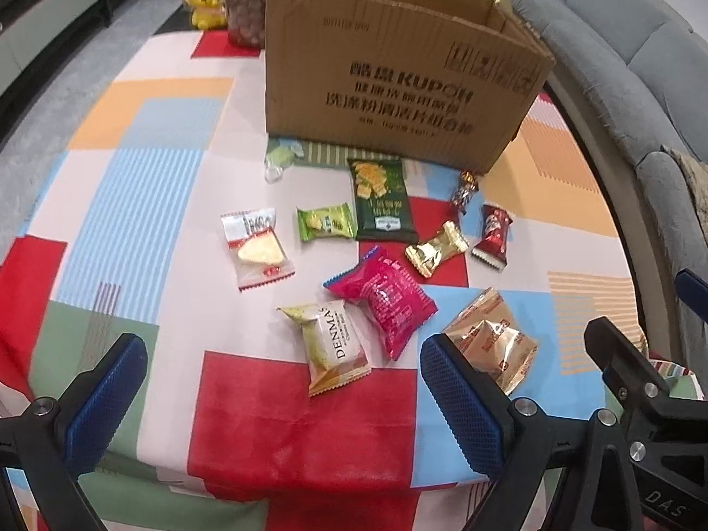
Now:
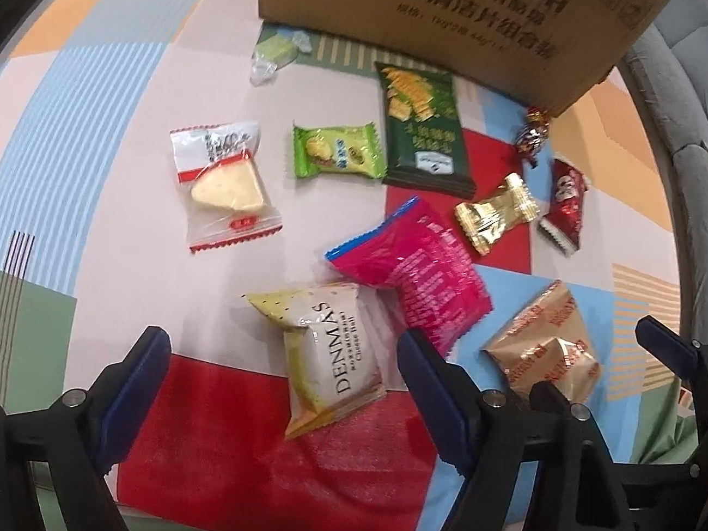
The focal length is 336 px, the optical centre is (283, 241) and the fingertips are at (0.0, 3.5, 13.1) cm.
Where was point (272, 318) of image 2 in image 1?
[294, 318]
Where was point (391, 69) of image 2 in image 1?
[358, 163]
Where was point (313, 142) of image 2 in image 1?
[310, 218]
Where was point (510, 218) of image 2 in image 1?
[445, 251]
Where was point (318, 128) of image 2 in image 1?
[312, 209]
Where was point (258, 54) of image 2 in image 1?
[269, 161]
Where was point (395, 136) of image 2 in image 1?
[361, 209]
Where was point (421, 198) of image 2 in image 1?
[381, 247]
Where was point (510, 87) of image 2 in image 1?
[445, 160]
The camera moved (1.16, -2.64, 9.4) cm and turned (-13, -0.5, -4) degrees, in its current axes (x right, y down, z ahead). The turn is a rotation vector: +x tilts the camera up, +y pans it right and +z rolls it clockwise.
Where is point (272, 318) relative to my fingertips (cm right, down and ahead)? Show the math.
Same point in image 1: (294, 318)
Lens distortion: small
Corrected for the turn = (294, 318) rotated by (13, 0.5, 4) degrees = (294, 241)
Disparity in y = 241 − 318 = -77 px
Pixels from centre = 241 − 241 = 0 px
Depth = (focal length × move down − pixels from centre × move ahead) ÷ disparity = (336 × (-2.64) − 0 × 9.4) ÷ (-77) = (-887.04 − 0) ÷ (-77) = -887.04 ÷ (-77) = 11.5 cm
Right of the camera = (x − centre x) × depth ÷ focal length = (272 − 283) × 11.5 ÷ 336 = -0.4 cm
Down from the camera = (y − centre y) × depth ÷ focal length = (318 − 241) × 11.5 ÷ 336 = 2.6 cm
From the fingertips = (right, down, depth) − fingertips = (-0.4, 2.6, 11.5) − (0.0, 3.5, 13.1) = (-0.4, -0.9, -1.6) cm
Between the fingers? maybe
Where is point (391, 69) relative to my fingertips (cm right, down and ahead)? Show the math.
Same point in image 1: (358, 163)
Lens distortion: too large to triangulate
Depth ≈ 17.5 cm
Right of the camera ≈ 6.5 cm
Down from the camera ≈ -10.3 cm
From the fingertips = (right, down, depth) − fingertips = (6.5, -10.3, 17.5) − (0.0, 3.5, 13.1) = (6.5, -13.8, 4.4) cm
Between the fingers? no
